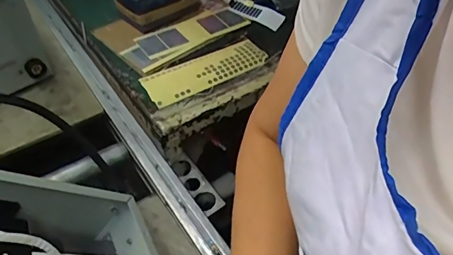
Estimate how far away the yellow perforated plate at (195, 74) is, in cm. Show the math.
Endpoints: (147, 94), (264, 51)
Actual span ≈ 27.2 cm
Apparent span = √((264 − 147)² + (94 − 51)²) = 125 px
Focal length ≈ 430 px
Depth = focal length × actual span / apparent span = 430 × 27.2 / 125 = 93.6 cm
